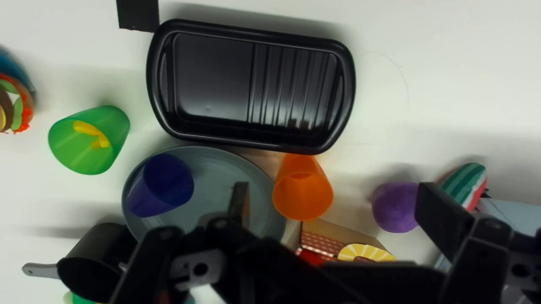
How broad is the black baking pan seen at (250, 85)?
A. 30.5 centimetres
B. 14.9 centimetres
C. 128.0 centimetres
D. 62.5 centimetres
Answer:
B.
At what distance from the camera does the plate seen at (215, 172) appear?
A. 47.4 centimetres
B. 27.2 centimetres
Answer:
A.
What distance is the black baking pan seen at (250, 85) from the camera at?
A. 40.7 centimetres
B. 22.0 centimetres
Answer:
A.
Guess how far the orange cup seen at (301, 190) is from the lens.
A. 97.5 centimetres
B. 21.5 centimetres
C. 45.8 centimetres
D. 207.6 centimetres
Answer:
C.
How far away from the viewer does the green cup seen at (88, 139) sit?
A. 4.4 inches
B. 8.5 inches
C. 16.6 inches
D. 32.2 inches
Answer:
C.
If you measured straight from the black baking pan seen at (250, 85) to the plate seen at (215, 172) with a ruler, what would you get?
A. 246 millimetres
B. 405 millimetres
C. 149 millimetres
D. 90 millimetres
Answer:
C.
